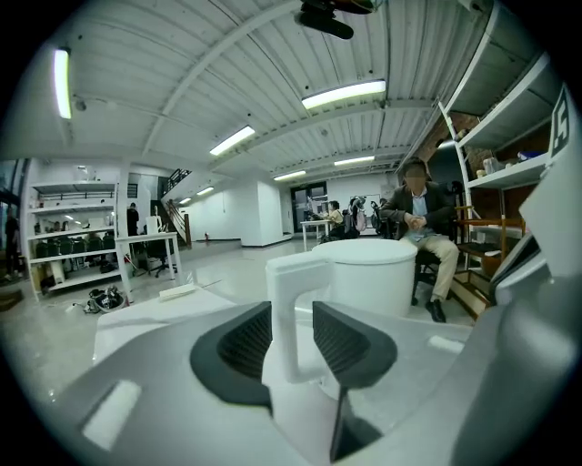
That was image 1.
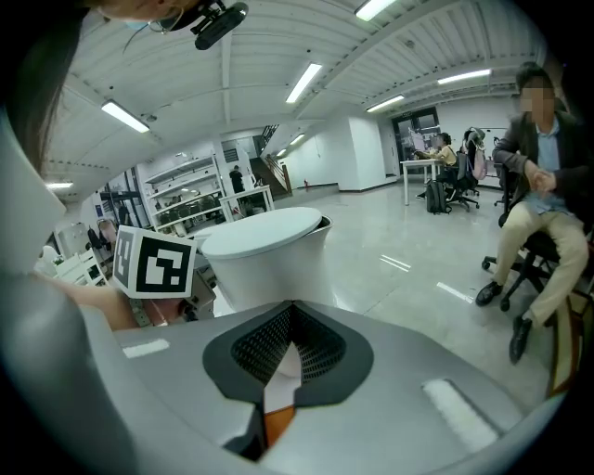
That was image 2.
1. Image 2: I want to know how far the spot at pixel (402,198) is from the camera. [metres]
2.64 m
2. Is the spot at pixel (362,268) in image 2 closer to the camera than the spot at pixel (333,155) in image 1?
Yes
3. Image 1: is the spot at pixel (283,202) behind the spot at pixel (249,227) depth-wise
Yes
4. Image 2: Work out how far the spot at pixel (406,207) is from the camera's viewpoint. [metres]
2.08 m
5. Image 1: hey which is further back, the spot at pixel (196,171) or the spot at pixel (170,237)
The spot at pixel (196,171)
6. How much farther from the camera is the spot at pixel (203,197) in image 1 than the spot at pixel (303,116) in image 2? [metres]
1.71 m
